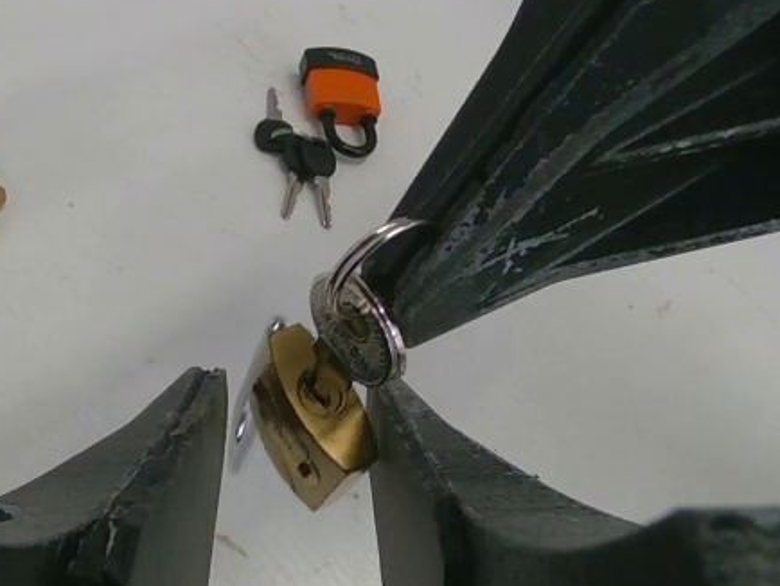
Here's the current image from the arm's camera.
**Can the hand, opened 2 cm, get around the orange-and-black lock?**
No

**Let me know the depth of the key at (319, 164). Use cm. Leave out the unit.**
38.0

